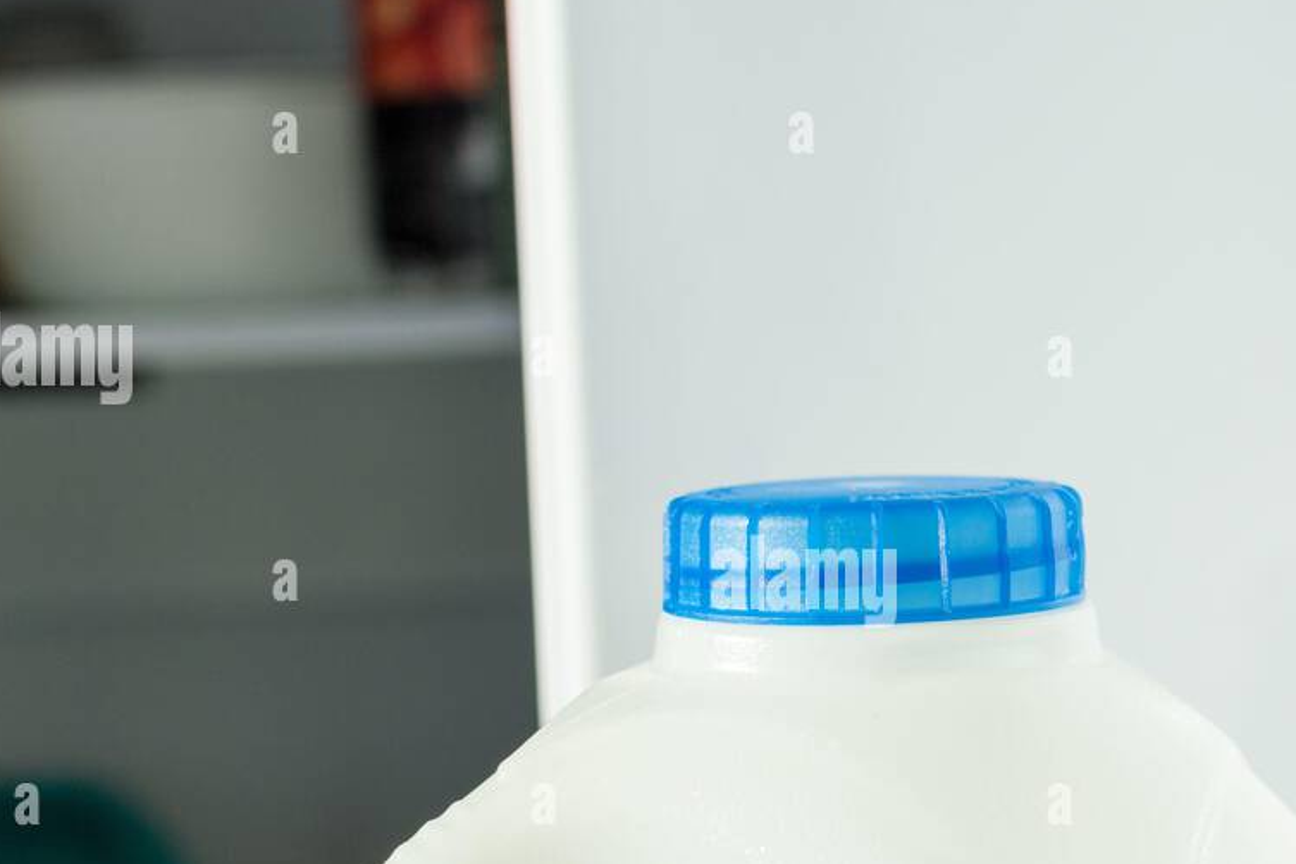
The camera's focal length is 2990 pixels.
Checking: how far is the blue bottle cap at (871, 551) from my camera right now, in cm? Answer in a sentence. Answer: In this image, the depth of the blue bottle cap at (871, 551) is roughly 29.3 centimeters.
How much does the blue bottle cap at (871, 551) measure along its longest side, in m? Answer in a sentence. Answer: End to end, the blue bottle cap at (871, 551) spans about 0.041 meters.
